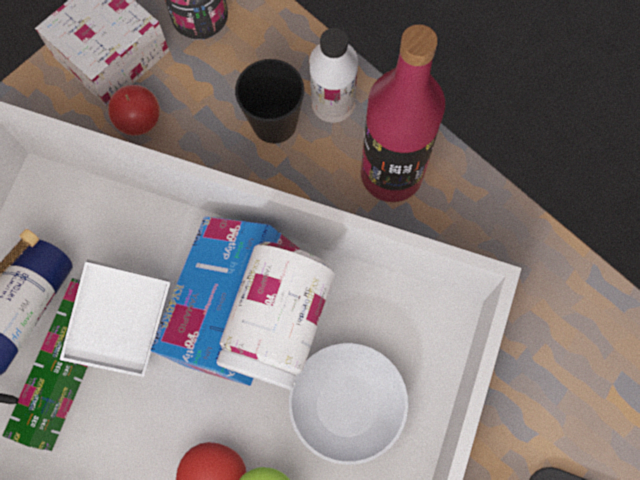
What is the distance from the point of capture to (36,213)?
943 millimetres

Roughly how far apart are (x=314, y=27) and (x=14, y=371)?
55.3cm

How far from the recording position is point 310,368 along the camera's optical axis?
0.858 metres

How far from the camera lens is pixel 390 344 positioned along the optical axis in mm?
893

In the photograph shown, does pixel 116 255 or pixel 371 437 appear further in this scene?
pixel 116 255

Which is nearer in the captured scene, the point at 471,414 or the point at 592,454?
the point at 471,414

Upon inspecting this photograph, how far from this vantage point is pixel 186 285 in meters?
0.851

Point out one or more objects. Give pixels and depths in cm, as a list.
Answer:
- bottle (402, 120): 75.1 cm
- jar (276, 314): 73.9 cm

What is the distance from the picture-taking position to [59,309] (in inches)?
34.13

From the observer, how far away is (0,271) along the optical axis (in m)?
0.846

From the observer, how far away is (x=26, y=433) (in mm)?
821

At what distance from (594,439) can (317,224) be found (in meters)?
0.383

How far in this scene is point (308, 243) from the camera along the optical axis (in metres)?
0.925

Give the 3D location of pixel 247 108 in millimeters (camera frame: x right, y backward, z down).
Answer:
(-86, -938, -156)

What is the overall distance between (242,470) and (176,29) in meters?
0.551

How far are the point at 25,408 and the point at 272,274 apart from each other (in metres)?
0.314

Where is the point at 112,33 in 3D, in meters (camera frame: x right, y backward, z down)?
(-0.246, -0.936, -0.244)
